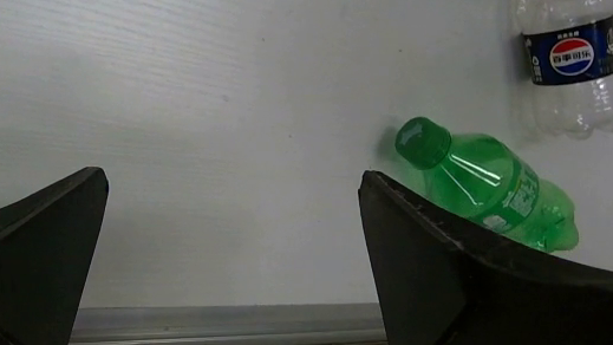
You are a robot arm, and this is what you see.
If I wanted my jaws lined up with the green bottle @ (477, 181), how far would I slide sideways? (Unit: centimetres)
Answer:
About 15.4 centimetres to the right, I think.
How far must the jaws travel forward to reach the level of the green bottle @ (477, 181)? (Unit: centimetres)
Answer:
It's 8.2 centimetres.
